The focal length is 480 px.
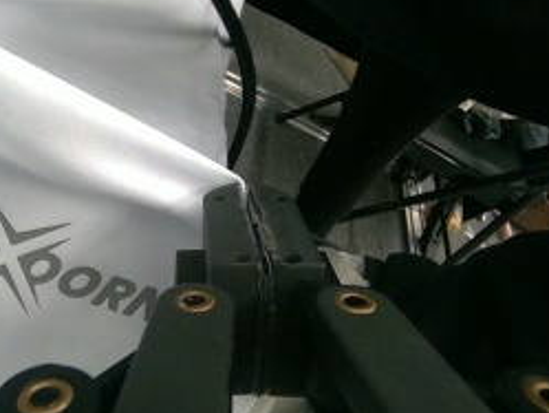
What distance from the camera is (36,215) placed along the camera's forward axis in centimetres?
16.2

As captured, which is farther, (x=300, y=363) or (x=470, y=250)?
(x=470, y=250)

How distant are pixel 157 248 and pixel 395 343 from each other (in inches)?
4.74

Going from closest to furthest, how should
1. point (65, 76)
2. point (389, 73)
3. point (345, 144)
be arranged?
point (65, 76), point (389, 73), point (345, 144)

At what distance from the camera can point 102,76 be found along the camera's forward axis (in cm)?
23.9

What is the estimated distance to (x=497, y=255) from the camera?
0.328 m

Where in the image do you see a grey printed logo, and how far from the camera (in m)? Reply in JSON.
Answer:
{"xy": [27, 266], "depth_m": 0.160}

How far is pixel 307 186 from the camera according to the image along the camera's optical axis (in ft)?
1.759

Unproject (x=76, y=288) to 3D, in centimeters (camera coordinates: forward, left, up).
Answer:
(16.5, 7.2, -3.0)

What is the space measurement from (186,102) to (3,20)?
0.103 meters

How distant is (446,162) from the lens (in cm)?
94.8

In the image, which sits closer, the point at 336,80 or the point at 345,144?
the point at 345,144

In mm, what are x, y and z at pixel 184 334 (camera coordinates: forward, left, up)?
(65, 13, -18)

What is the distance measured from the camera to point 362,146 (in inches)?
18.90

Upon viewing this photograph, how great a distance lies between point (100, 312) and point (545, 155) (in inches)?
40.84

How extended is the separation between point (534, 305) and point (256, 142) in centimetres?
107.6

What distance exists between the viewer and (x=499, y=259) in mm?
323

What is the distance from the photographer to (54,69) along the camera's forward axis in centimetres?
22.4
